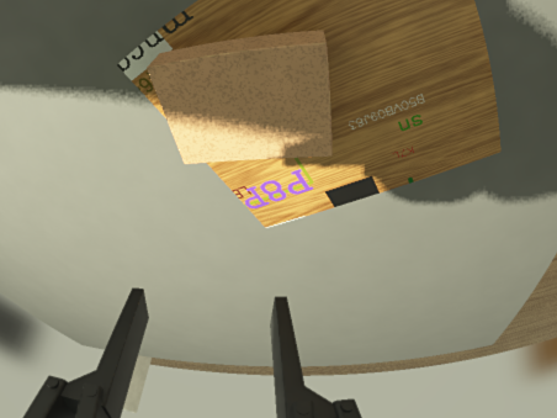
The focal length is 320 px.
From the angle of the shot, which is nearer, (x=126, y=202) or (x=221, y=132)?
(x=221, y=132)

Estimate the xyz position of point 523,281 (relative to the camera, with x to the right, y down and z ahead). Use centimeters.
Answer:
(40.7, 11.8, 42.1)

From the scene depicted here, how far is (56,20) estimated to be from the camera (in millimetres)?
179

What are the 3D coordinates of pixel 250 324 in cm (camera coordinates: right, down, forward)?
(-4.9, 22.0, 58.6)

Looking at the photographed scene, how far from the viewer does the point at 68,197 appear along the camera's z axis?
345mm

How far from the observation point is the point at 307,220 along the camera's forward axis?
341mm

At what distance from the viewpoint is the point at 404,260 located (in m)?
0.387

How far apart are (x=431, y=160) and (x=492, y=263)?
23.2cm

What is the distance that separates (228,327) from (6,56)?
0.580 meters

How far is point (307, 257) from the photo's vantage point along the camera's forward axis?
394mm

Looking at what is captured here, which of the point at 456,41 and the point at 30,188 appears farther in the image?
the point at 30,188

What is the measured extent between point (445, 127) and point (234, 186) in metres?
0.201

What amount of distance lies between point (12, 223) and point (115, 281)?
8.37 inches

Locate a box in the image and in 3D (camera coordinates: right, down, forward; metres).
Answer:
(248, 98), at (-0.019, -0.074, 0.206)

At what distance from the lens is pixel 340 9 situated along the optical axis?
180 mm

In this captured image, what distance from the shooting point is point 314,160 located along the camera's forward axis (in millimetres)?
280

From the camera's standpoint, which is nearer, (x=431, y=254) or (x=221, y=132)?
(x=221, y=132)

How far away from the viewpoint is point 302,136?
22.7 centimetres
